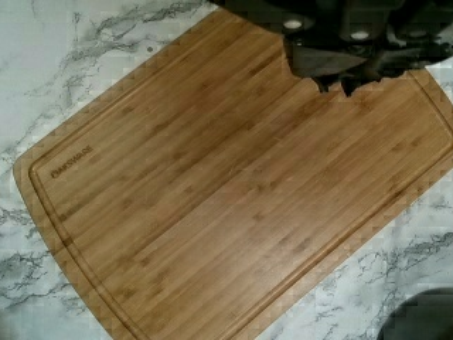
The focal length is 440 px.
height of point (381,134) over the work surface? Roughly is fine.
2 cm.

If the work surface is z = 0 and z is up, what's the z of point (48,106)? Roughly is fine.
0 cm.

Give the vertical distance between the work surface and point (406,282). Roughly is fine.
0 cm.

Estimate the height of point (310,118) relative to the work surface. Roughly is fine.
2 cm.

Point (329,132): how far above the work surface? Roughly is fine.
2 cm.

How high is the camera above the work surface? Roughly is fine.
46 cm.

